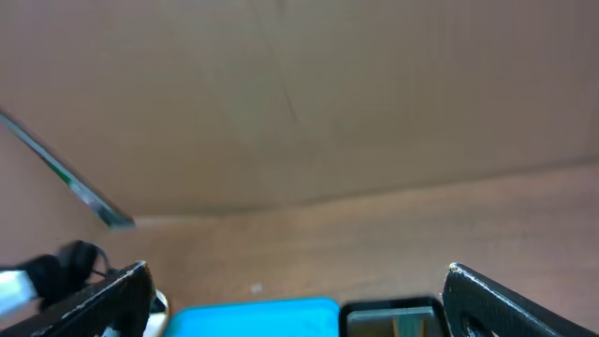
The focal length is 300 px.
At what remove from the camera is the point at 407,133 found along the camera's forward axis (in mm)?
701

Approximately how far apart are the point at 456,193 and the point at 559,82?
0.303 meters

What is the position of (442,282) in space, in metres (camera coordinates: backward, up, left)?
(-0.594, -0.226, -0.286)

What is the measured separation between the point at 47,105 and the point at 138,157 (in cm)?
25.1

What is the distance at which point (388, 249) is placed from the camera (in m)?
0.690

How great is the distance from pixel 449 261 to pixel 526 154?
0.329 metres

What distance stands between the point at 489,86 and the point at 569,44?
5.29 inches

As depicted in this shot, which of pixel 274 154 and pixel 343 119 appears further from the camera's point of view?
pixel 274 154

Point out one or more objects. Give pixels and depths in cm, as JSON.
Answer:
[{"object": "cardboard wall", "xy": [299, 104], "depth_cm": 68.0}]

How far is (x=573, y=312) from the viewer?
48.9cm

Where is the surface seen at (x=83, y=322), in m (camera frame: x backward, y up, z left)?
(-0.066, -0.034, 0.047)

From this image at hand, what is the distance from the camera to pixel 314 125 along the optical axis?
28.14 inches

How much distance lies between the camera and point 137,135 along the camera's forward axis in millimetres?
808

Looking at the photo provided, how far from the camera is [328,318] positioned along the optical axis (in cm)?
60.7

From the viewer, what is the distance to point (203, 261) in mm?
848

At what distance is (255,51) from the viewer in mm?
608

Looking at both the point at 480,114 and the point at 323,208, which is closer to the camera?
the point at 480,114

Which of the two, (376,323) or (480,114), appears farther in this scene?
(480,114)
